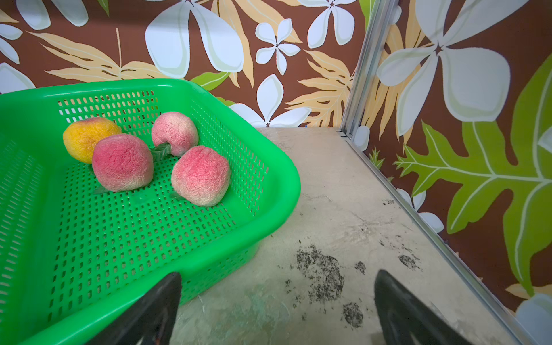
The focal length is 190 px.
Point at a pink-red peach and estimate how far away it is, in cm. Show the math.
Position in the image: (173, 130)
Endpoints: (170, 144), (185, 115)
Size in pixels = √((185 - 170)² + (144 - 115)²) = 33 px
True size ≈ 5.0 cm
Distance from the camera = focal length · true size / size in pixels = 190 · 5.0 / 33 = 28.8 cm
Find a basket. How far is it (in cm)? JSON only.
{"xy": [89, 248], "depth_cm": 20.3}
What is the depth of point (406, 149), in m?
0.37
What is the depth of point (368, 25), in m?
0.42
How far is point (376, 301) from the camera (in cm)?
9.4
